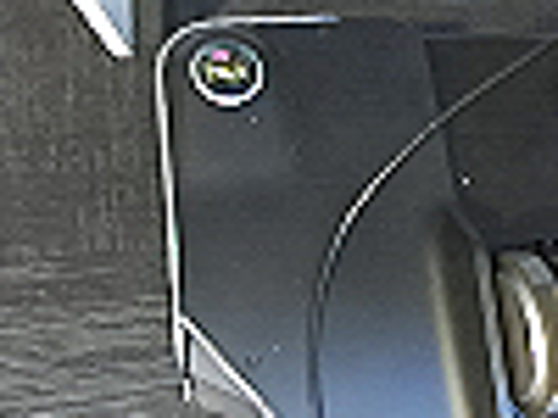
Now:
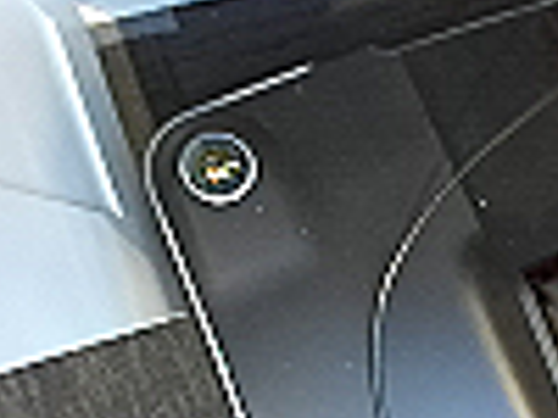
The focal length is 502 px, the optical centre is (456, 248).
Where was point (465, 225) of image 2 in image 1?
[441, 190]
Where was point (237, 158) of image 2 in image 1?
[247, 67]
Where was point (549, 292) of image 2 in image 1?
[505, 261]
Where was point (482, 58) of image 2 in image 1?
[496, 61]
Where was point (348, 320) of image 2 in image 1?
[307, 241]
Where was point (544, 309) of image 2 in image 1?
[494, 274]
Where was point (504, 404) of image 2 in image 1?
[435, 361]
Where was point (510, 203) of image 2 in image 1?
[491, 189]
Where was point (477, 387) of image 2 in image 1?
[413, 338]
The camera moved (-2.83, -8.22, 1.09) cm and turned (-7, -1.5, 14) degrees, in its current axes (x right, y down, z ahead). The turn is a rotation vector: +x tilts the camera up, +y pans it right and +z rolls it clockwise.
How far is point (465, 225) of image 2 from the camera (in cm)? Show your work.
Match in image 1: (441, 190)
Lens distortion: small
Corrected for the turn = (441, 190) rotated by (7, 1.5, -14) degrees = (432, 131)
Disparity in y = 131 - 225 = -94 px
Pixels from centre = 131 - 248 = -117 px
Depth = (focal length * move down - pixels from centre * move ahead) / disparity = (502 * (-8.22) - (-117) * 1.09) / (-94) = (-4126.44 - (-127.53)) / (-94) = -3998.91 / (-94) = 42.5 cm
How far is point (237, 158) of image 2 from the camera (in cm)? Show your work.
Match in image 1: (247, 67)
Lens distortion: small
Corrected for the turn = (247, 67) rotated by (7, 1.5, -14) degrees = (207, 55)
Disparity in y = 55 - 158 = -103 px
Pixels from centre = 55 - 248 = -193 px
Depth = (focal length * move down - pixels from centre * move ahead) / disparity = (502 * (-8.22) - (-193) * 1.09) / (-103) = (-4126.44 - (-210.37)) / (-103) = -3916.07 / (-103) = 38.0 cm
